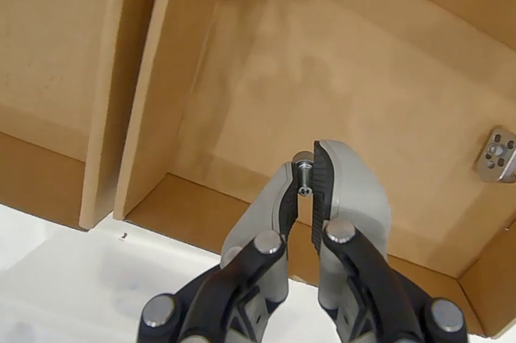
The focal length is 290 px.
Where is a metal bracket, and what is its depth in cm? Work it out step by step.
Pixel: (499, 154)
Opposite edges: (490, 182), (514, 134)
Size in the image = √((514 - 490)² + (182 - 134)²) = 54 px
True size ≈ 4.0 cm
Depth = focal length × true size / size in the image = 290 × 4.0 / 54 = 21.5 cm
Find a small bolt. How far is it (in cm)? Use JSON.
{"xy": [302, 175], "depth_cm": 12.6}
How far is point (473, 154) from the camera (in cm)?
23.9
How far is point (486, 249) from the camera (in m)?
0.279
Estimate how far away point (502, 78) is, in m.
0.213
